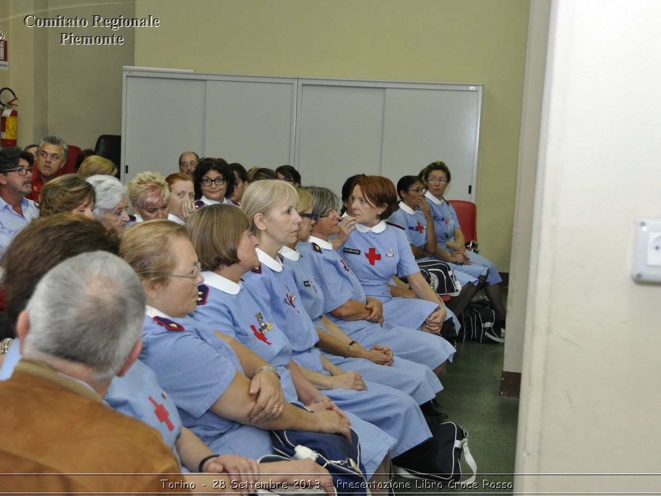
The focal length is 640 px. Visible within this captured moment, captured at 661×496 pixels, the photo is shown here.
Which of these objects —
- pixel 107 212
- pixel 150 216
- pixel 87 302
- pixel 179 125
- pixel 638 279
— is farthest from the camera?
pixel 179 125

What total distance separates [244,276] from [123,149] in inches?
223

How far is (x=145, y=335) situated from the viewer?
5.11 feet

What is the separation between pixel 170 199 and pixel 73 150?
426cm

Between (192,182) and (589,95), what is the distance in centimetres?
316

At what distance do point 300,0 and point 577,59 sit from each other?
6.70 meters

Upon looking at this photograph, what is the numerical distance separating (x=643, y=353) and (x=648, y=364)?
0.02m

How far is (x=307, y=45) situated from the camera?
743 cm

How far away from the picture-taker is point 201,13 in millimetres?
7477

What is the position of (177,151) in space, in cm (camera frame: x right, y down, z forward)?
(-175, -109, 733)

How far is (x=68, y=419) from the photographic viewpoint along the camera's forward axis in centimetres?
93

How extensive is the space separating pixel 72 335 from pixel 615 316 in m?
0.98

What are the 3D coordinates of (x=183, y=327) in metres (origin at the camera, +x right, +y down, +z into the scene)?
(-0.37, 0.20, 1.61)

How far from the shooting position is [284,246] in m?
2.70

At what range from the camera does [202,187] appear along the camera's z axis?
447 cm

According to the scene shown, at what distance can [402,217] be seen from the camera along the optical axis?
4.86 metres

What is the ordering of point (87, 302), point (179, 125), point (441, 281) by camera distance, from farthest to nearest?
1. point (179, 125)
2. point (441, 281)
3. point (87, 302)

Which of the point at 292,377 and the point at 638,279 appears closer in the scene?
the point at 638,279

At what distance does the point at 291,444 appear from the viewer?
1756mm

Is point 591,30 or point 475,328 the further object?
point 475,328

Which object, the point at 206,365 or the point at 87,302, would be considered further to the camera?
the point at 206,365

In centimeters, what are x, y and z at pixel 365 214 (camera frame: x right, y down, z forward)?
(20, -19, 361)

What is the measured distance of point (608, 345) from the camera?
125 cm
